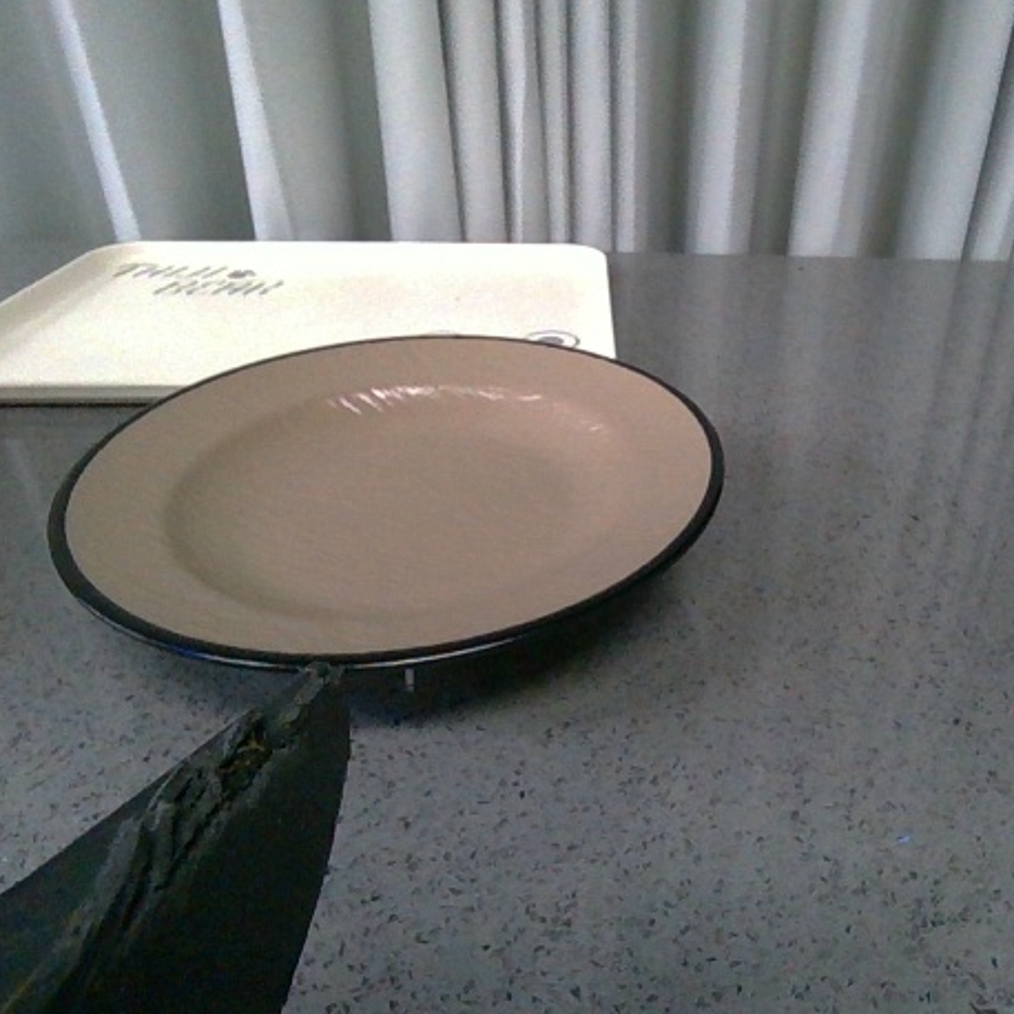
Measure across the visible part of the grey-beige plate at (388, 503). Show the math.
Actual size ≈ 21.0 cm
Edges: (50, 518), (721, 487)
Size in the image = sqrt((721 - 50)^2 + (518 - 487)^2) = 672 px
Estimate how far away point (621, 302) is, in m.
0.616
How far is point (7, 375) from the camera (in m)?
0.485
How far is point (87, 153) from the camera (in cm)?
72.1
